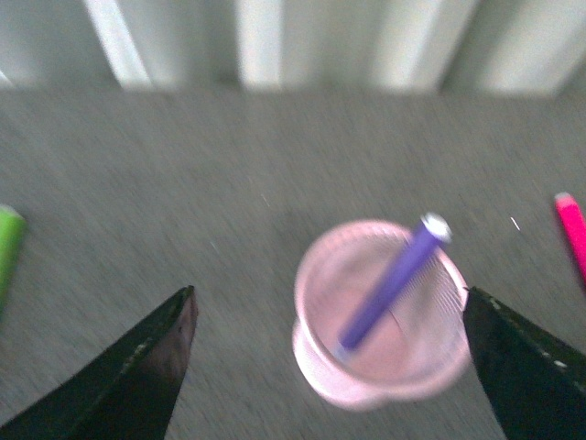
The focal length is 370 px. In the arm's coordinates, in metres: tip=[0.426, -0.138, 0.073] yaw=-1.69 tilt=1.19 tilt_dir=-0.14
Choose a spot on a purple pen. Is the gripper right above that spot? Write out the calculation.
Purple pen: pixel (388, 290)
Where the gripper would land: (287, 419)
Error right in the image ≈ 0.049 m
Error up in the image ≈ 0.048 m
Image right, in the arm's axes = (cos(yaw), sin(yaw)) = (cos(-1.69), sin(-1.69)) = (-0.119, -0.993)
Image up, in the arm's axes = (-sin(yaw), cos(yaw)) = (0.993, -0.119)
Move = error right · image right + error up · image up = 0.049 · (-0.119, -0.993) + 0.048 · (0.993, -0.119) = (0.042, -0.054) m
Goal = tip + move = (0.426, -0.138) + (0.042, -0.054) = (0.468, -0.192) m
Distance to move = √(0.042² + (-0.054)²) = 0.068 m
Lined up (within 0.02 m)? 0.068 ≥ 0.02, so no
